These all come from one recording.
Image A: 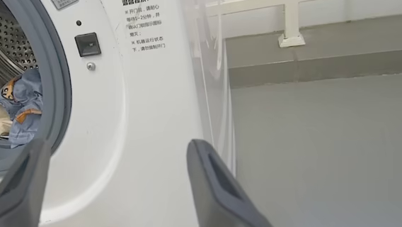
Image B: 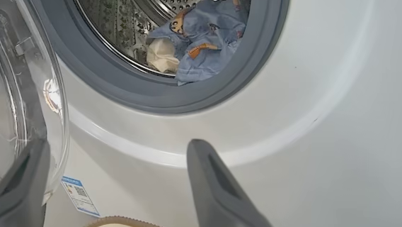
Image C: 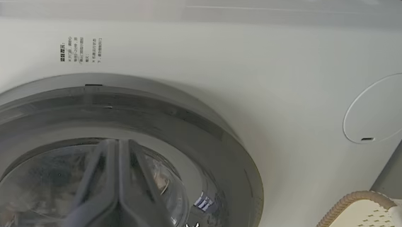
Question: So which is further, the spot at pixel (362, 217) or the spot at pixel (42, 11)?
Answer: the spot at pixel (362, 217)

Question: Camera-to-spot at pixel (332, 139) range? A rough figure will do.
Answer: about 50 centimetres

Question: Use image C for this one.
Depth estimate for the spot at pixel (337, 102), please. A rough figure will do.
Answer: about 46 centimetres

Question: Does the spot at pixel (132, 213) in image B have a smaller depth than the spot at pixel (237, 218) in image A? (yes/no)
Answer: no

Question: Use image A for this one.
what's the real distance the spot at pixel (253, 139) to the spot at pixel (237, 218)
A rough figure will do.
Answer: about 80 centimetres

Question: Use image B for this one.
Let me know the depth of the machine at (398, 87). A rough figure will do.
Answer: about 30 centimetres

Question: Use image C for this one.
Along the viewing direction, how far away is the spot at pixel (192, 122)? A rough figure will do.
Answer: about 36 centimetres

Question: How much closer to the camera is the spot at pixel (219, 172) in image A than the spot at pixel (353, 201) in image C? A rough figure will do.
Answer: 38 centimetres

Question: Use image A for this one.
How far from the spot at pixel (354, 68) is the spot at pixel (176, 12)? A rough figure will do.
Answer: about 89 centimetres

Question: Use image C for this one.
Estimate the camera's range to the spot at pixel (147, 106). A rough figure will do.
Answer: about 34 centimetres

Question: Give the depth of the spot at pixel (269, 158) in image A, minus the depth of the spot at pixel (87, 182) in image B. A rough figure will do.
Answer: 22 centimetres

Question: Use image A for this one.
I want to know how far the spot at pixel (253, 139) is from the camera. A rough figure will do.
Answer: about 87 centimetres

